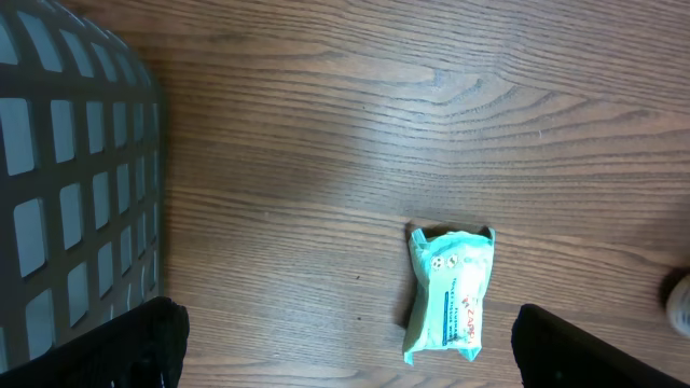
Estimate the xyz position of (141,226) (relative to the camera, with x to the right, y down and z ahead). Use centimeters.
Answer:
(-13.9, 2.2, 23.6)

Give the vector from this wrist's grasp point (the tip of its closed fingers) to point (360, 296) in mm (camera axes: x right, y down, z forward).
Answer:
(14, 59, 225)

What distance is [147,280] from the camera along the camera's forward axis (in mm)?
253

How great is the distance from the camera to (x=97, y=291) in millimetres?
172

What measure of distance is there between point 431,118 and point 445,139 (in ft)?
0.070

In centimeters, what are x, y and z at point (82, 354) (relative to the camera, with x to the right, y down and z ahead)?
(-4.8, 2.9, 6.3)

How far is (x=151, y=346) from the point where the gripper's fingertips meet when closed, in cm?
4.8

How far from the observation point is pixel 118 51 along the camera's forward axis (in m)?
0.200

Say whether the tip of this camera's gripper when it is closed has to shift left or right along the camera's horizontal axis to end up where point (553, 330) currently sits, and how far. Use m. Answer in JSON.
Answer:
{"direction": "right", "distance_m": 0.047}

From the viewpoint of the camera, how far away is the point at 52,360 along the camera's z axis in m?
0.061

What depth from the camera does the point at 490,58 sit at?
27.1cm

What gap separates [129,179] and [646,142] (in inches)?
15.54

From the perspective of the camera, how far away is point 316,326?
1.070ft

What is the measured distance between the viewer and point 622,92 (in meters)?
0.282

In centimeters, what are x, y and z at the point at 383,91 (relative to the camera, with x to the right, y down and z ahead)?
(2.9, -8.1, 27.4)

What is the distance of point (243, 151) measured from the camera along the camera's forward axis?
11.07 inches

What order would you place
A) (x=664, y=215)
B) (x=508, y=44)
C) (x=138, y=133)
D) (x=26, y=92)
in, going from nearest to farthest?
(x=26, y=92) < (x=138, y=133) < (x=508, y=44) < (x=664, y=215)

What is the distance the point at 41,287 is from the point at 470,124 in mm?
279

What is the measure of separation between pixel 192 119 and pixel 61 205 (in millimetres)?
149

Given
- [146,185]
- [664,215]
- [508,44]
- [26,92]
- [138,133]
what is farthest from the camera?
[664,215]

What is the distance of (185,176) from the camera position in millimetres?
284

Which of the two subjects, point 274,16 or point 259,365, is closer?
point 274,16

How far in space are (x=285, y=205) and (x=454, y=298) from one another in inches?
6.41

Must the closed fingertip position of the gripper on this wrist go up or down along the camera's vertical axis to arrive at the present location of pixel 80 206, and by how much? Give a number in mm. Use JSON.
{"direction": "up", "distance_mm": 29}

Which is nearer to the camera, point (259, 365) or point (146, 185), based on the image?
point (146, 185)

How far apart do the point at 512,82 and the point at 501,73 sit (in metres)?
0.011
